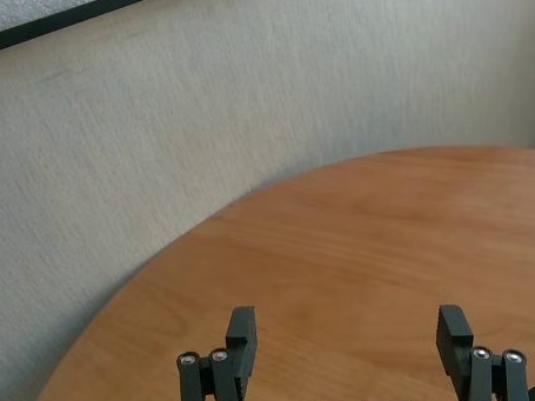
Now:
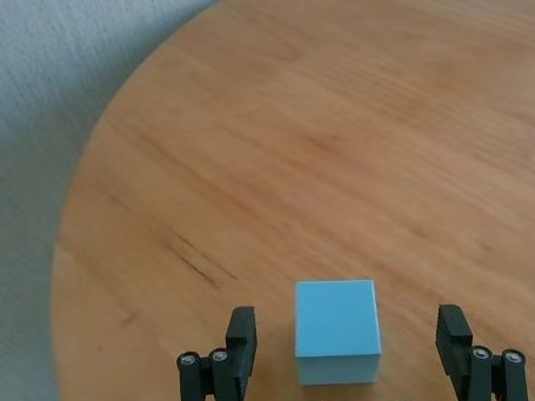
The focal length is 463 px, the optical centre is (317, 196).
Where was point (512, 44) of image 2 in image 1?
[358, 276]
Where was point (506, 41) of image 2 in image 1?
[353, 274]
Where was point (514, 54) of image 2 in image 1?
[359, 287]
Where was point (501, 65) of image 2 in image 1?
[348, 301]
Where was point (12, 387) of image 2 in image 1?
out of view
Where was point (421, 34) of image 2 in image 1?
[287, 282]
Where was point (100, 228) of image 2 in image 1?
out of view
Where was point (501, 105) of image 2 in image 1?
[346, 345]
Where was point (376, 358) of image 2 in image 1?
out of view
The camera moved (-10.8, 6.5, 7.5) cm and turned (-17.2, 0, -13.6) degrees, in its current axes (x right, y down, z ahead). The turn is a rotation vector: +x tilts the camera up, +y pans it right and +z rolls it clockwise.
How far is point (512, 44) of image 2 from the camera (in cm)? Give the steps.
In image 1: (358, 276)
Lens distortion: small
Without the rotation = (358, 276) rotated by (17.2, 0, 13.6) degrees = (354, 145)
Disparity in x = 354 - 512 = -158 px
Pixels from centre = 354 - 317 = 37 px
Depth = (focal length * move right - pixels from centre * move ahead) / disparity = (463 * (-10.8) - 37 * 7.5) / (-158) = (-5000.4 - 277.5) / (-158) = -5277.9 / (-158) = 33.4 cm
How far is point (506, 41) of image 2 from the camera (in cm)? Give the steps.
In image 1: (353, 274)
Lens distortion: small
Without the rotation = (353, 274) rotated by (17.2, 0, 13.6) degrees = (350, 141)
Disparity in x = 350 - 506 = -156 px
Pixels from centre = 350 - 317 = 33 px
Depth = (focal length * move right - pixels from centre * move ahead) / disparity = (463 * (-10.8) - 33 * 7.5) / (-156) = (-5000.4 - 247.5) / (-156) = -5247.9 / (-156) = 33.6 cm
